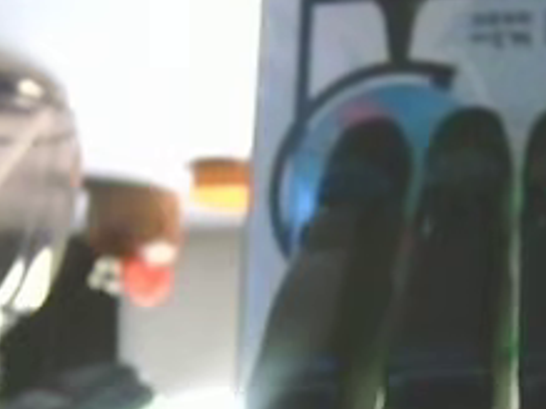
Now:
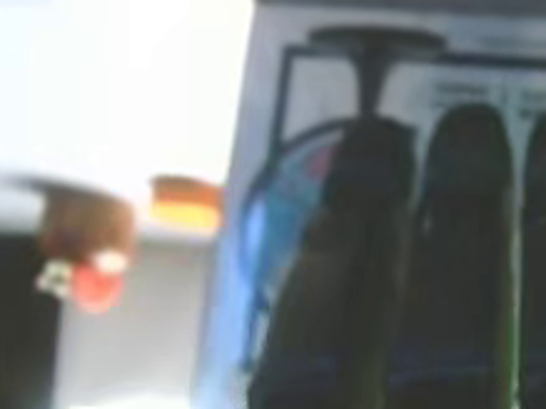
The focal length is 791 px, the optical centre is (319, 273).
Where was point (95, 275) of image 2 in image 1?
[145, 269]
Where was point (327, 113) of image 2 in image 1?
[356, 62]
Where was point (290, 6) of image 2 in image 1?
out of view
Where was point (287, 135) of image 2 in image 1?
[314, 92]
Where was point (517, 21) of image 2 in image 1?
out of view
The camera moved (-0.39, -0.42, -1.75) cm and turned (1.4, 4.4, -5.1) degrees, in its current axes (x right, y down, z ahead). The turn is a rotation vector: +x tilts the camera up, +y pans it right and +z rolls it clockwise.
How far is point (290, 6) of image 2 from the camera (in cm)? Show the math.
Match in image 1: out of view, so can't triangulate
Estimated depth ≈ 22.4 cm
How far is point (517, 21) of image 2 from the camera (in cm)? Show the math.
Match in image 1: out of view, so can't triangulate
Estimated depth ≈ 21.5 cm
